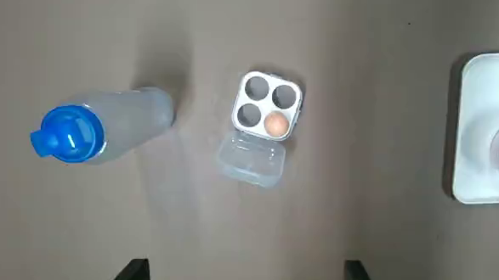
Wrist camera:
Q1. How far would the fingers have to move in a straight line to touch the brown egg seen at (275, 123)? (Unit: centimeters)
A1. 39.8

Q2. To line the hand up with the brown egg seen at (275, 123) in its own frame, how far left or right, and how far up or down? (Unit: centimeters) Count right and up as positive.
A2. +1.6, +5.8

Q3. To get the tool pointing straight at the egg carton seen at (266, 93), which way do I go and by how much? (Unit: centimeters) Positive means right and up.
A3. +0.1, +10.8

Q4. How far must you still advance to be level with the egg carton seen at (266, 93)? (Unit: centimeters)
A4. 42.1

